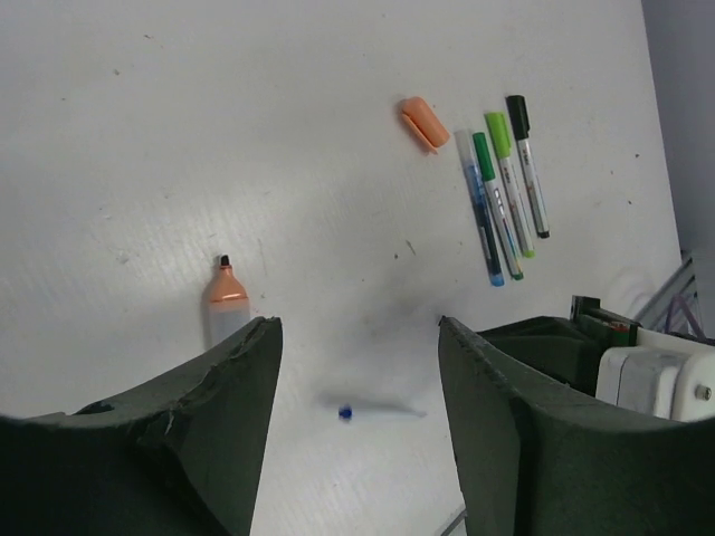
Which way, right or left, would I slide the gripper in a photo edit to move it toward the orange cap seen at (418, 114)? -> Right.
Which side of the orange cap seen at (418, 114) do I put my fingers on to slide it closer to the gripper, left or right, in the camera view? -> Right.
